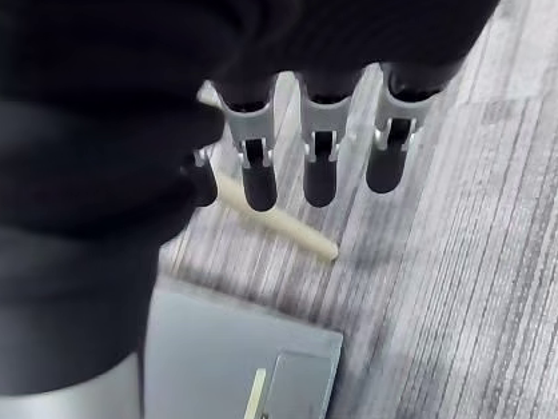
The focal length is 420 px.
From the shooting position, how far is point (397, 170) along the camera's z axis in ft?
0.582

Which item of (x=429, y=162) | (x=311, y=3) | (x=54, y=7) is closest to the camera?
(x=54, y=7)

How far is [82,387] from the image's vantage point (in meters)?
0.062

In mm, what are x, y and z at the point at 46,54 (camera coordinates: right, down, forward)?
(-23, -15, 45)

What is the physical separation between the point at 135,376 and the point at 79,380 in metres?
0.011

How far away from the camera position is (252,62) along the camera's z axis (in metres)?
0.077

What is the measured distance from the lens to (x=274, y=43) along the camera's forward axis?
0.074 metres

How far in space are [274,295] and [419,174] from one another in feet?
0.881

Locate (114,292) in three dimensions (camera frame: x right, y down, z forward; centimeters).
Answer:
(-2.4, 1.2, 6.0)

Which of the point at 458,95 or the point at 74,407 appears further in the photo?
the point at 458,95

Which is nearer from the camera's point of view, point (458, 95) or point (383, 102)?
point (383, 102)

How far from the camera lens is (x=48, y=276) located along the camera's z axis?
53 millimetres

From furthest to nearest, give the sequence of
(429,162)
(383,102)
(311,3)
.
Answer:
1. (429,162)
2. (383,102)
3. (311,3)

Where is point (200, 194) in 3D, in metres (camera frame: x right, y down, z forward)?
(-0.025, -0.005, 0.134)

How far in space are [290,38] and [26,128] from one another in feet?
0.146

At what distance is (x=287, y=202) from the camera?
2.249 feet

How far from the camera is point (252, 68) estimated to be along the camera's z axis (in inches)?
3.13

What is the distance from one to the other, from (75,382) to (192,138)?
0.041 meters

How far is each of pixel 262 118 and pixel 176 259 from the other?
2.159 feet

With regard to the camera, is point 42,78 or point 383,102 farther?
point 383,102

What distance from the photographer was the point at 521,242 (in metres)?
0.492

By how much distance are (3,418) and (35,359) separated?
0.54 inches

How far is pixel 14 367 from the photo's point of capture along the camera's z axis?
0.057 metres
